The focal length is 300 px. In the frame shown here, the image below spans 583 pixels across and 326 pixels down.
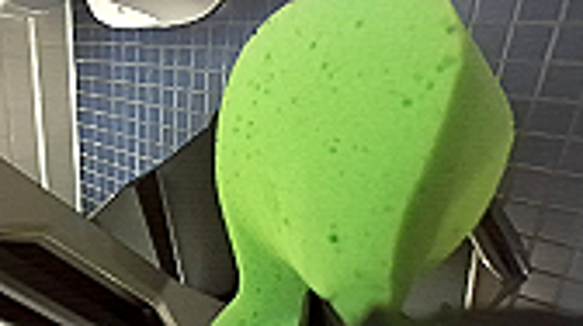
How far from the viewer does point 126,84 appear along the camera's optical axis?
0.891 m

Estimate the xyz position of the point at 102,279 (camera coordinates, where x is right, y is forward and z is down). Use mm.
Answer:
(-162, 270, 102)

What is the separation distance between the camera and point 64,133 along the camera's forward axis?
41.14 inches

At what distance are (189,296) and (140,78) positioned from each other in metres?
0.729

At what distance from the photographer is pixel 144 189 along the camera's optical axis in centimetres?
51.3

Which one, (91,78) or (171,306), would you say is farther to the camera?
(91,78)

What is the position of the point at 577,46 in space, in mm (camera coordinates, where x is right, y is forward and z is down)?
(408, 416, -165)

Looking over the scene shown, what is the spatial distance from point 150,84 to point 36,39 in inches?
17.63

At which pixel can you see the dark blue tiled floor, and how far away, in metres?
[140, 112], 0.879 metres

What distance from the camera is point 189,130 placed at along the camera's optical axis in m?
0.790

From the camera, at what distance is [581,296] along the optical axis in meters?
0.474

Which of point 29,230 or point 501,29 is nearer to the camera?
point 29,230

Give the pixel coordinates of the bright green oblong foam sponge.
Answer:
[355, 147]

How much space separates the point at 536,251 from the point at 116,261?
1.977 ft

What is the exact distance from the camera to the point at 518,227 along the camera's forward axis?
48.8cm

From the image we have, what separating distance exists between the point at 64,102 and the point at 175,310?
1.034 meters

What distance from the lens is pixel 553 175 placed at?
455mm

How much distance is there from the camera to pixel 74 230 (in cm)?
27.0

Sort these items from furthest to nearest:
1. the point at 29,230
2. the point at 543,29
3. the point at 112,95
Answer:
the point at 112,95, the point at 543,29, the point at 29,230
